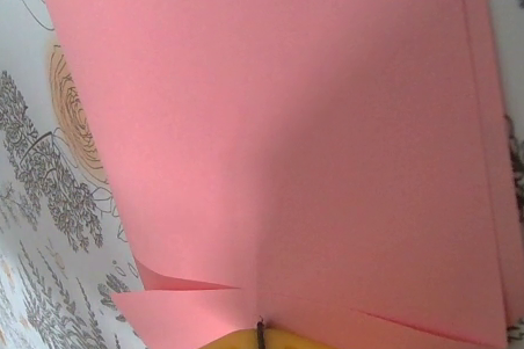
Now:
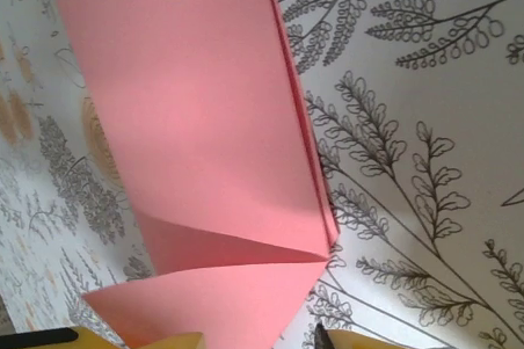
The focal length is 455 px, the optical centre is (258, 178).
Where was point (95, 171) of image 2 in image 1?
[65, 153]
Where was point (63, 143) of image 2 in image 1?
[22, 110]
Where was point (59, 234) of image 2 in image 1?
[17, 225]
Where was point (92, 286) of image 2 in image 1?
[55, 294]
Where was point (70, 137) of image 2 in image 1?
[31, 102]
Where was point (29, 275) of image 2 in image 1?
out of view
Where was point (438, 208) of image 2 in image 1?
out of view
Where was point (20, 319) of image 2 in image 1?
out of view
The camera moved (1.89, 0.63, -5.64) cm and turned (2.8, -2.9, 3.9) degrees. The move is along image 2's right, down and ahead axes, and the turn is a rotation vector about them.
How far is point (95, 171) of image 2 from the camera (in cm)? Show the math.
Same point in image 1: (65, 153)
Lens distortion: small
Without the rotation = (65, 153) rotated by (-2.8, 2.9, -3.9) degrees = (91, 188)
Shift in y = 188 - 171 = 17 px
Pixels from centre = 188 - 178 = 10 px
Depth = (focal length * move down - pixels from centre * move ahead) / shift = (455 * 0.63 - 10 * (-5.64)) / 17 = (286.65 - (-56.4)) / 17 = 343.05 / 17 = 20.2 cm
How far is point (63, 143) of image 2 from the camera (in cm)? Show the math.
Same point in image 1: (22, 110)
Lens distortion: small
Without the rotation = (22, 110) rotated by (-2.8, 2.9, -3.9) degrees = (48, 149)
Shift in x = 48 - 63 = -15 px
Pixels from centre = 48 - 258 = -210 px
Depth = (focal length * move right - pixels from centre * move ahead) / shift = (455 * 1.89 - (-210) * (-5.64)) / (-15) = (859.95 - 1184.4) / (-15) = -324.45 / (-15) = 21.6 cm
